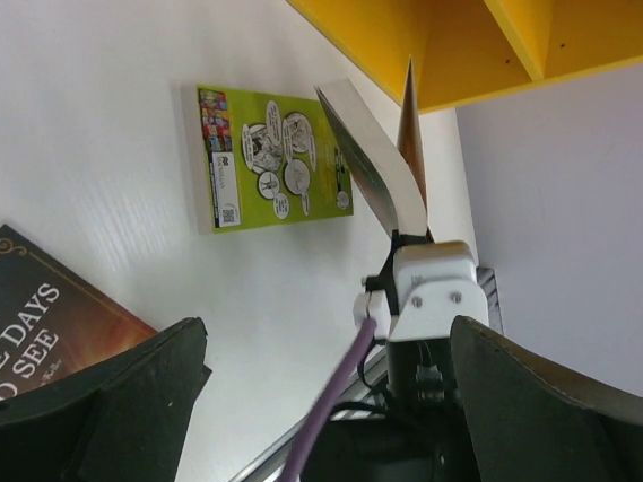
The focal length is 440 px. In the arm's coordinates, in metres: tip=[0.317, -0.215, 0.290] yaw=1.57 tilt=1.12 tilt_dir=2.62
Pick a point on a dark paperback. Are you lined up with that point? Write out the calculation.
Dark paperback: pixel (35, 324)
Spot straight below the gripper: (85, 303)
Gap right in the image ≈ -0.034 m
Gap up in the image ≈ -0.014 m
Image right, in the arm's axes = (cos(yaw), sin(yaw)) = (cos(1.57), sin(1.57)) = (0.001, 1.000)
Image up, in the arm's axes = (-sin(yaw), cos(yaw)) = (-1.000, 0.001)
Move = gap right × image right + gap up × image up = -0.034 × (0.001, 1.000) + (-0.014) × (-1.000, 0.001) = (0.014, -0.034) m
New position = tip + move = (0.317, -0.215) + (0.014, -0.034) = (0.331, -0.249) m
Length of the move = √(0.014² + (-0.034)²) = 0.037 m
Lined up (within 0.02 m)? 0.037 ≥ 0.02, so no
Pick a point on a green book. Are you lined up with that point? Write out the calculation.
Green book: pixel (276, 164)
Spot straight below the gripper: (85, 303)
Gap right in the image ≈ 0.171 m
Gap up in the image ≈ 0.134 m
Image right, in the arm's axes = (cos(yaw), sin(yaw)) = (cos(1.57), sin(1.57)) = (0.001, 1.000)
Image up, in the arm's axes = (-sin(yaw), cos(yaw)) = (-1.000, 0.001)
Move = gap right × image right + gap up × image up = 0.171 × (0.001, 1.000) + 0.134 × (-1.000, 0.001) = (-0.134, 0.171) m
New position = tip + move = (0.317, -0.215) + (-0.134, 0.171) = (0.183, -0.044) m
Length of the move = √((-0.134)² + 0.171²) = 0.217 m
Lined up (within 0.02 m)? 0.217 ≥ 0.02, so no
